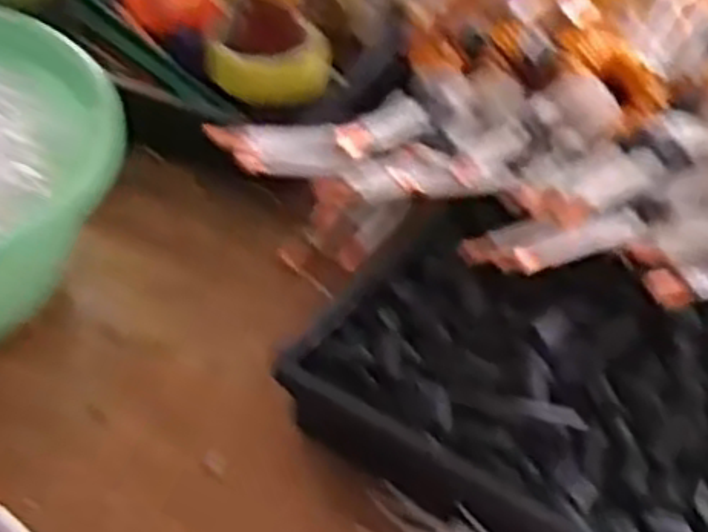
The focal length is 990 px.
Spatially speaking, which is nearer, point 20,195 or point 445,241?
point 20,195

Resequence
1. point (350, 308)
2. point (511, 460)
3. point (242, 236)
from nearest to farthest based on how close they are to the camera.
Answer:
point (511, 460), point (350, 308), point (242, 236)

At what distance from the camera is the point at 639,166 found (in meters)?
0.656

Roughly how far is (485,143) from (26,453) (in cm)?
36.0

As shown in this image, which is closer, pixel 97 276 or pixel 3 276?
pixel 3 276

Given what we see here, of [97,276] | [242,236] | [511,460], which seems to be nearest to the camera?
[511,460]

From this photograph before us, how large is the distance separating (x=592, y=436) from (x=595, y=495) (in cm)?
3.5

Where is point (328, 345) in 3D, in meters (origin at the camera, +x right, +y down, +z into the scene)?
(-0.015, 0.049, 0.599)

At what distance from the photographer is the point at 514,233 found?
2.121 ft

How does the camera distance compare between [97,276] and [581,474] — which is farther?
[97,276]

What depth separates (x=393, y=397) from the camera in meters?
0.584

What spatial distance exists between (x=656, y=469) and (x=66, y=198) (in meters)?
0.396

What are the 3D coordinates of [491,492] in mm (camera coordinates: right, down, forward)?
(75, 125, 534)

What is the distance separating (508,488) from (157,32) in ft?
1.976

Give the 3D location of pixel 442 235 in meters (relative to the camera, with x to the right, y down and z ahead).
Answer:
(0.060, -0.019, 0.685)

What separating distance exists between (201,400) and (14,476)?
0.453ft

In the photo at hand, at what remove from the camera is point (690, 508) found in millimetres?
565

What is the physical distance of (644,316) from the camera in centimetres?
64.5

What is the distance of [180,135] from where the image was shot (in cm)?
77.0

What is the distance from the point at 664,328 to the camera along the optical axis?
0.635 metres

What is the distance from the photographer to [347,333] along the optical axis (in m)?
0.608

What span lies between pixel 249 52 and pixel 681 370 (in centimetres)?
43.1

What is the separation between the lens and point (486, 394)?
1.967 feet
